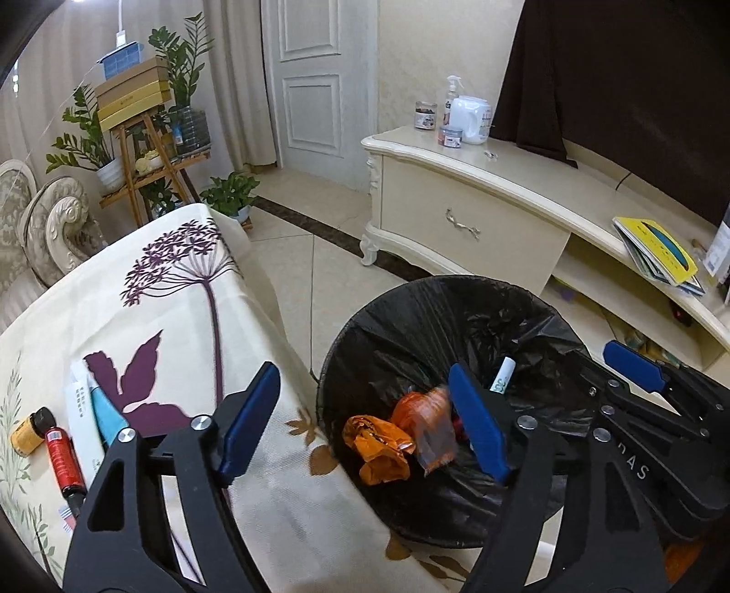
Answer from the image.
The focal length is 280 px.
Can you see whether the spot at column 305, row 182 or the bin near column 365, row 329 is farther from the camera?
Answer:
The spot at column 305, row 182
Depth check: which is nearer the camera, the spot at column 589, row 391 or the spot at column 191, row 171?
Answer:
The spot at column 589, row 391
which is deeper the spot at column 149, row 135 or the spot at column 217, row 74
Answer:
The spot at column 217, row 74
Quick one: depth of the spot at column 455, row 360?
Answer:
11.9in
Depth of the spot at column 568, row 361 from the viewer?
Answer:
9.4in
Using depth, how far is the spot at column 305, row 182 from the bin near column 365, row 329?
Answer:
67.7in
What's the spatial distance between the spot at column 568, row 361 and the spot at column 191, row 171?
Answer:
64.3in
